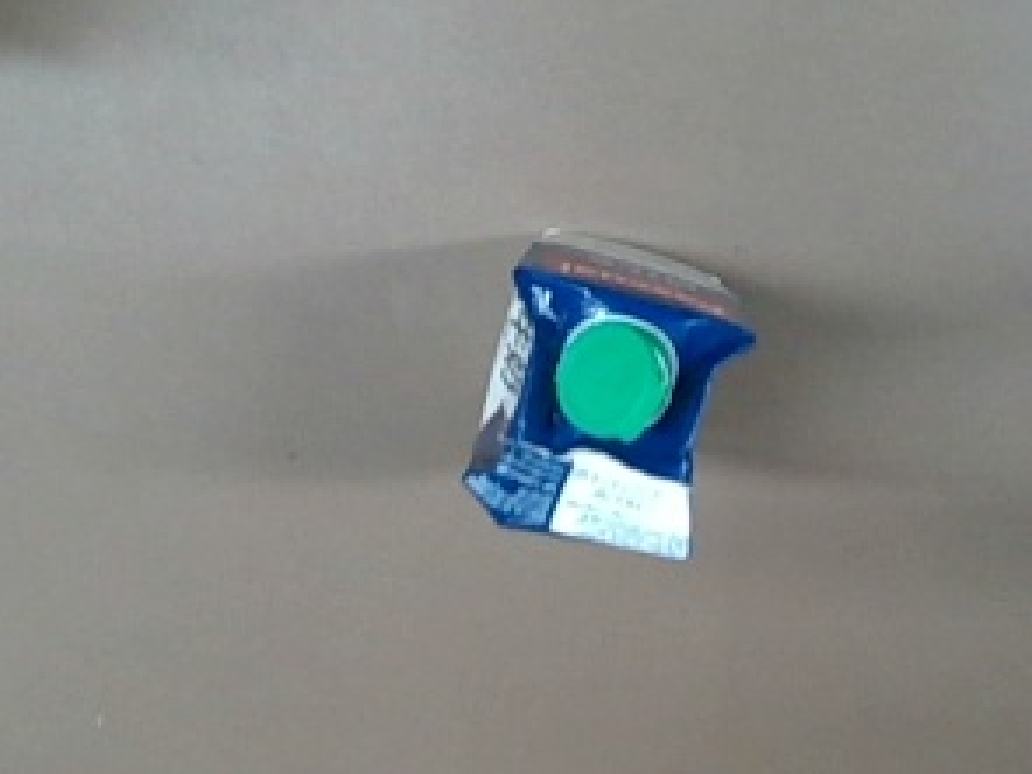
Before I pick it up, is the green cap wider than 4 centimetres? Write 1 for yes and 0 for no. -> 0
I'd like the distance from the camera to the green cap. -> Around 36.2 centimetres
